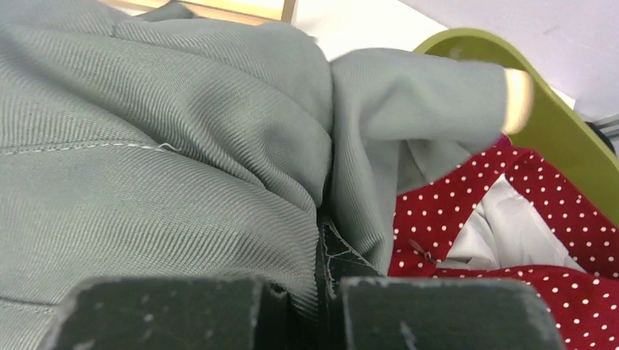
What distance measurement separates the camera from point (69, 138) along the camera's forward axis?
0.08 meters

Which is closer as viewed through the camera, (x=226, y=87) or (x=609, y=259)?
(x=226, y=87)

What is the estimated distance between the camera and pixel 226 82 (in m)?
0.10

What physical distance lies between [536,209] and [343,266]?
291 mm

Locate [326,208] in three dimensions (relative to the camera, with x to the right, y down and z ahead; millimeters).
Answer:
(7, 13, 127)

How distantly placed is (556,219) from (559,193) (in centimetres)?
2.4

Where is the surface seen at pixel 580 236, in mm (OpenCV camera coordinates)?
(237, 54, 284)

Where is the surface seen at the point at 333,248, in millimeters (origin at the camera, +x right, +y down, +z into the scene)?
(7, 22, 97)

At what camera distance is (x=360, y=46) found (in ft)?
1.57

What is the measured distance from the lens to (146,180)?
8.1 cm

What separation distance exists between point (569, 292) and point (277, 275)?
24.2cm

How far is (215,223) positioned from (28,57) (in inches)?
2.66

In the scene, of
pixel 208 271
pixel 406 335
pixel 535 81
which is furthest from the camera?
pixel 535 81

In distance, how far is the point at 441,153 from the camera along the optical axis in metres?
0.16

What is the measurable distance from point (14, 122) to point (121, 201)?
0.116ft

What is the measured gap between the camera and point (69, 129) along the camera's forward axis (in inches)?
3.29

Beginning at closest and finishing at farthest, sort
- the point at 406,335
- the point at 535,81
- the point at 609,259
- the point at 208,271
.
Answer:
1. the point at 406,335
2. the point at 208,271
3. the point at 609,259
4. the point at 535,81

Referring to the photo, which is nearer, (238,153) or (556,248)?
(238,153)

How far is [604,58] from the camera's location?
0.45 m

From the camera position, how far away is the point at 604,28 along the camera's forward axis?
0.41 m

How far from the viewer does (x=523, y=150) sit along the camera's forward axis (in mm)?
274

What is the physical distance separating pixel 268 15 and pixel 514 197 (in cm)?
34.3

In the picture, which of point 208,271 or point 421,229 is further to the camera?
point 421,229
